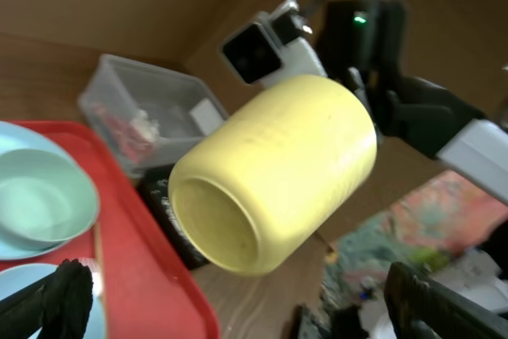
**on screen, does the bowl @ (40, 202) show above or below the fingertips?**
Above

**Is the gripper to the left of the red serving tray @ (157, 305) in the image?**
No

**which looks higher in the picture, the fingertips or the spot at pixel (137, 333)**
The fingertips

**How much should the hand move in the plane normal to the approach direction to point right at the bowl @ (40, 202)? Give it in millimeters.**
240 millimetres left and 125 millimetres down

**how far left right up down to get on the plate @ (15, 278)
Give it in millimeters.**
206 millimetres left and 140 millimetres down

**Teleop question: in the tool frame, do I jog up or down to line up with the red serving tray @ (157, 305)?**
Down

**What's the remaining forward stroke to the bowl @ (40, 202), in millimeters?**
241 millimetres

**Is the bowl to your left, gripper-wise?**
Yes

